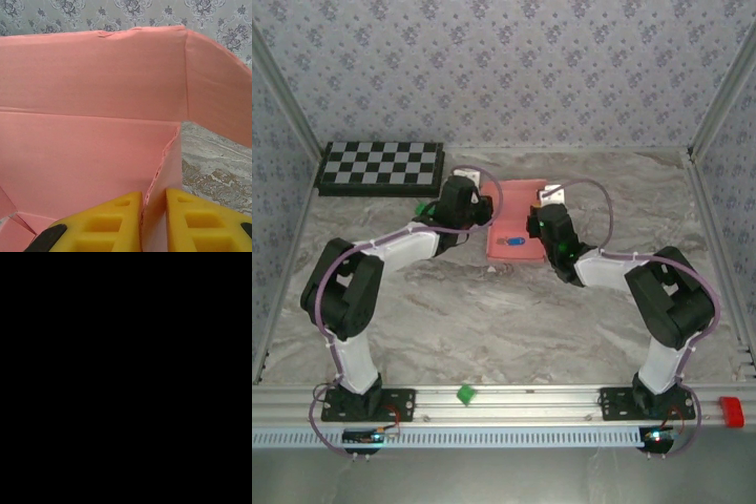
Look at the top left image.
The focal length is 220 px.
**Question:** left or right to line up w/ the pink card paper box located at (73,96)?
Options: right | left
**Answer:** left

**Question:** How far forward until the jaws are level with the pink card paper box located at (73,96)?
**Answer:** 0.6 inches

